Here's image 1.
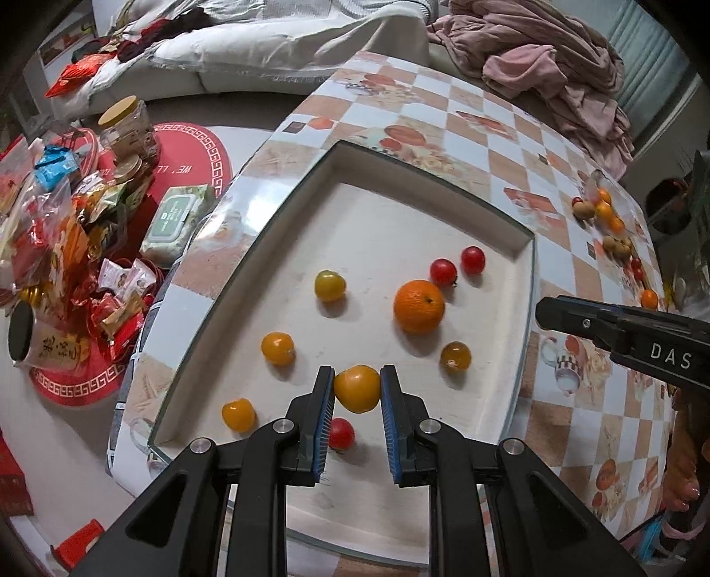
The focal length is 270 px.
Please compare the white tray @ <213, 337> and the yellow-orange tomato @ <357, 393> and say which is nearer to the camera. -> The yellow-orange tomato.
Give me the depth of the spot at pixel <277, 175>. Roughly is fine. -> 24 centimeters.
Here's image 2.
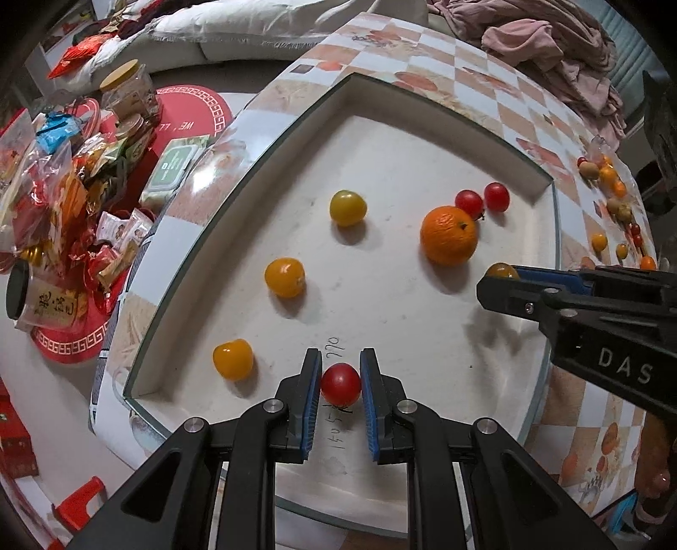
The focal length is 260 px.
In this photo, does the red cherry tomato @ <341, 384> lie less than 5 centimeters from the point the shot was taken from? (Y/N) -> N.
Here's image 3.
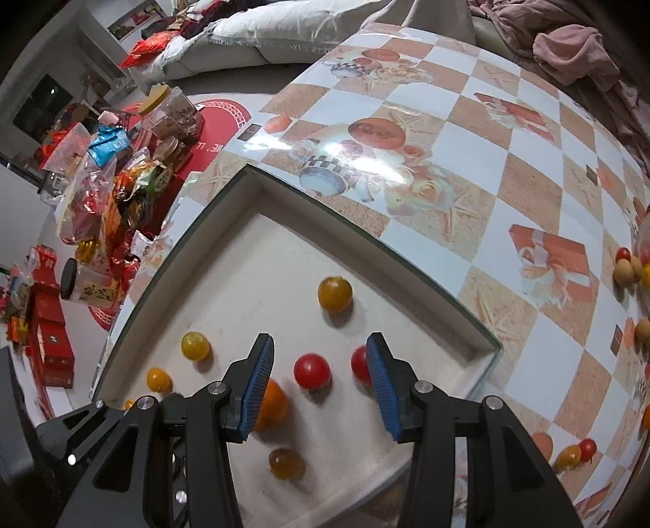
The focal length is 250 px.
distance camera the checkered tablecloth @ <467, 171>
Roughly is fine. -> 16 centimeters.
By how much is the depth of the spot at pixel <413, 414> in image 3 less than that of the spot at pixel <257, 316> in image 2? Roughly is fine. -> 8 centimeters.
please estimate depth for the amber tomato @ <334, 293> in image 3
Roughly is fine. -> 15 centimeters.
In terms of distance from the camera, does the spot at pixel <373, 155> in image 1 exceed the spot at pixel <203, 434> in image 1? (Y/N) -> Y.
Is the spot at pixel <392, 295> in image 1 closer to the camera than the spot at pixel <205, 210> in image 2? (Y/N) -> N.
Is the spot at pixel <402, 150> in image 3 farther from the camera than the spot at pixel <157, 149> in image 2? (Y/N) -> N.
